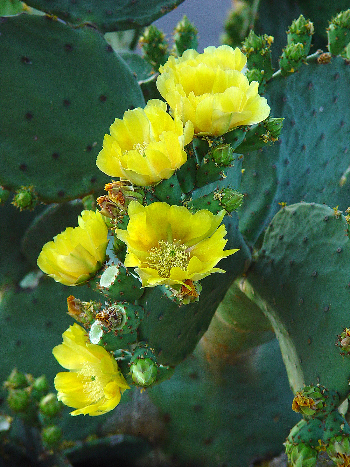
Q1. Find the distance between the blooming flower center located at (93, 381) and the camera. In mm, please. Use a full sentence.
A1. The blooming flower center located at (93, 381) appears at a camera distance of 491 millimetres.

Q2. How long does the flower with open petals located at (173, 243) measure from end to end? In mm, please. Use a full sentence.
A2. The maximum extent of the flower with open petals located at (173, 243) is roughly 83 millimetres.

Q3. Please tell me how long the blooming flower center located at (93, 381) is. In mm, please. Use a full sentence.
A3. Judging from the image, the blooming flower center located at (93, 381) is about 30 millimetres long.

